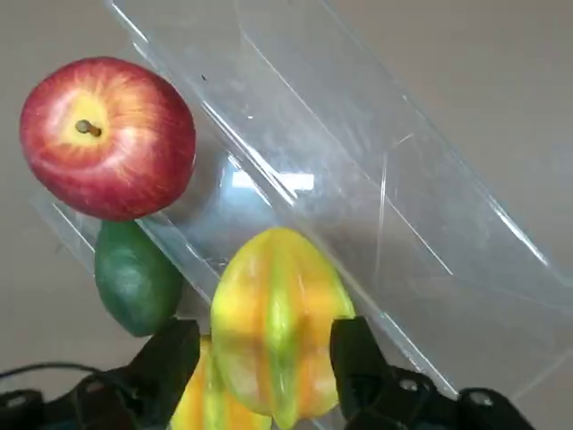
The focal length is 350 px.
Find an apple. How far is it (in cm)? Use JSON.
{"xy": [108, 127], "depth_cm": 15.0}
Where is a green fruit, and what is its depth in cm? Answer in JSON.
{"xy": [140, 284], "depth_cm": 23.0}
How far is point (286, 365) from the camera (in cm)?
16.1
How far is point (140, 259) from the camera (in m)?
0.232
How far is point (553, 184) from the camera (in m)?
0.300
